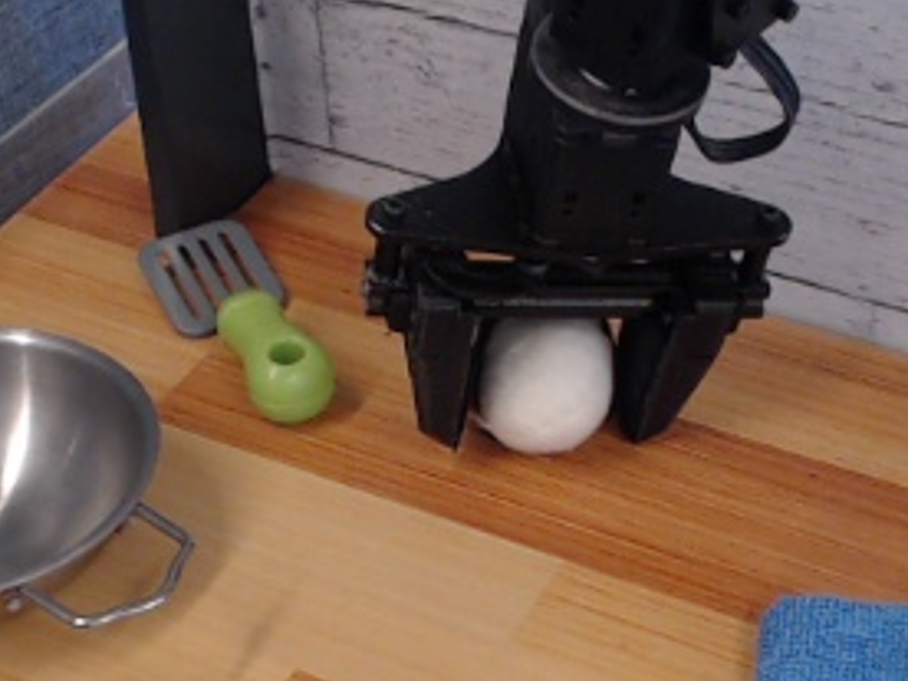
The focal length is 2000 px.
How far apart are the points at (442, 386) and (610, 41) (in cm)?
10.2
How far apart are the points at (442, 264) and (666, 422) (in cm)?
7.9
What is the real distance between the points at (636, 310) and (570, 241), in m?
0.04
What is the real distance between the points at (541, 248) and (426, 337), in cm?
3.5
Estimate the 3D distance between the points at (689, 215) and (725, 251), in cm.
1.6
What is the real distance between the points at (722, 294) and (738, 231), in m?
0.02
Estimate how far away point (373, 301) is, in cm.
47.4
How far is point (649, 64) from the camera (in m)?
0.42
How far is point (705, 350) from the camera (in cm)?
49.4
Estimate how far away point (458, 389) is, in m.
0.49
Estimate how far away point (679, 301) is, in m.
0.49
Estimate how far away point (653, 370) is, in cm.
50.7
